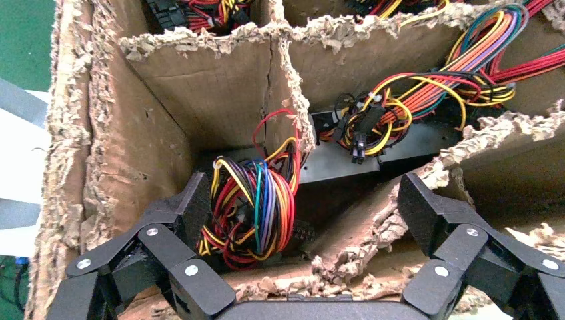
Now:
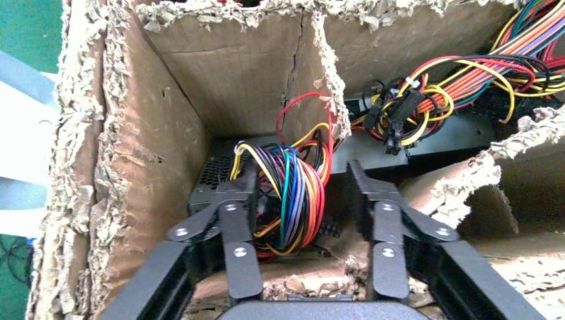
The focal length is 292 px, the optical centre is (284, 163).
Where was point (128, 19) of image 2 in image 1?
[112, 51]
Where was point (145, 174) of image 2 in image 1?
[131, 190]
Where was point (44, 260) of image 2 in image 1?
[40, 272]
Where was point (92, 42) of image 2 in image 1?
[79, 75]
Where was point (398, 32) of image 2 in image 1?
[361, 51]
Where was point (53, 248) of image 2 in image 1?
[47, 261]
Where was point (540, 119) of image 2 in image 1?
[482, 127]
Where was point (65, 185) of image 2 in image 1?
[57, 205]
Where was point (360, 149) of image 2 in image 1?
[335, 158]
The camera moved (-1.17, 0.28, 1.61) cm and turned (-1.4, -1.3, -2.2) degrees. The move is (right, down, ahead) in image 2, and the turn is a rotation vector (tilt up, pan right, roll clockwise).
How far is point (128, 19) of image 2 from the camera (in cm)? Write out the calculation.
In image 1: (112, 51)
Lens distortion: small
With the camera's turn undone = (112, 51) rotated by (1.4, 1.3, 2.2) degrees = (124, 38)
Shift in y = 38 - 19 = 19 px
Pixels from centre = 38 - 163 = -125 px
Depth = (focal length * move down - pixels from centre * move ahead) / shift = (292 * 0.28 - (-125) * 1.61) / 19 = (81.76 - (-201.25)) / 19 = 283.01 / 19 = 14.9 cm
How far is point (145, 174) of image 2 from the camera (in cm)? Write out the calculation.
In image 1: (131, 190)
Lens distortion: small
With the camera's turn undone = (131, 190) rotated by (1.4, 1.3, 2.2) degrees = (139, 177)
Shift in x = 139 - 145 = -6 px, too small to triangulate
Depth by eye ≈ 15.6 cm
